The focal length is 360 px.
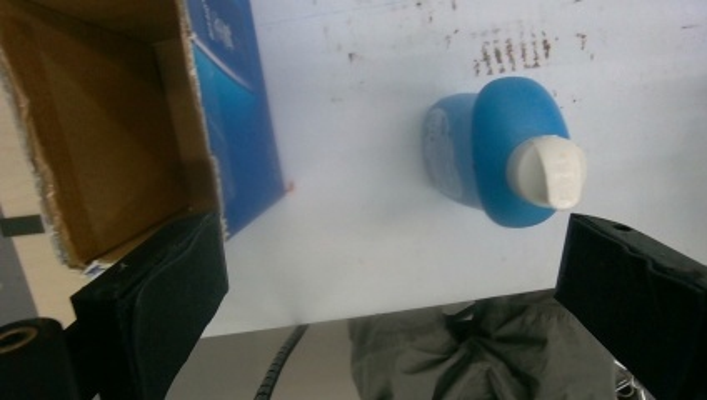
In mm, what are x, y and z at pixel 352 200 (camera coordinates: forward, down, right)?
(358, 0, -1)

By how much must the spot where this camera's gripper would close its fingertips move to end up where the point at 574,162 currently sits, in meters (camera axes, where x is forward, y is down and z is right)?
(0.046, -0.024, 0.088)

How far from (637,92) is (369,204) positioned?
0.280 meters

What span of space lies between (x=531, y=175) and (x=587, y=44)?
259 mm

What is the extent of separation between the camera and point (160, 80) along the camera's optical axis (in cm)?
33.0

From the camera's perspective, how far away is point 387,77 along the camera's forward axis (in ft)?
1.109

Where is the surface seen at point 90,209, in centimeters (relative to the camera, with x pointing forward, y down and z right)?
(22.2, 0.5, -16.3)

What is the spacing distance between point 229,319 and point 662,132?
47.6 cm

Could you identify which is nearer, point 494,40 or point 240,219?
point 240,219

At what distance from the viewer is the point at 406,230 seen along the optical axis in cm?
36.4

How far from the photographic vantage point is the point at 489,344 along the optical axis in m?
0.519

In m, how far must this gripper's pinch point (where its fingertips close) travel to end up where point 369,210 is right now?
0.247

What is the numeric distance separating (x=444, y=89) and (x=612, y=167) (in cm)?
18.8

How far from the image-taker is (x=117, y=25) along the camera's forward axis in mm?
261

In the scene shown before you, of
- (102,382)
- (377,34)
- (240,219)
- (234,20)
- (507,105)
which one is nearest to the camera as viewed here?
(102,382)

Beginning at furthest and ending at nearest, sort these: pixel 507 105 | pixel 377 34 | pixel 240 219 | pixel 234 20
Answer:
1. pixel 377 34
2. pixel 234 20
3. pixel 240 219
4. pixel 507 105

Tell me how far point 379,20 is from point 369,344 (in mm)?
419

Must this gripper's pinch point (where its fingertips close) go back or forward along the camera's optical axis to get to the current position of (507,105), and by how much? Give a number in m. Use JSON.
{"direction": "forward", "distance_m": 0.076}

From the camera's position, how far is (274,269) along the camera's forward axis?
1.215 feet

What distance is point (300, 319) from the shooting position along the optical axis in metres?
0.381

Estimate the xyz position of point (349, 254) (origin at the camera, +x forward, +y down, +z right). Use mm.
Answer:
(368, 55, -5)

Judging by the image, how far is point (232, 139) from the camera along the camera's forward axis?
224 mm

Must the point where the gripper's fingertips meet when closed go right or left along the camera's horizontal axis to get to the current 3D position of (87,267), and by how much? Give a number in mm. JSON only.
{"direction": "left", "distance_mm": 161}

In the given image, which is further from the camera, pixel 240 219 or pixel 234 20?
pixel 234 20

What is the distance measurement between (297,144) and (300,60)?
7.7 cm

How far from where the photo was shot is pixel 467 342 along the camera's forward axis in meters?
0.545

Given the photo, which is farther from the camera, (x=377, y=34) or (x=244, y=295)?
(x=244, y=295)
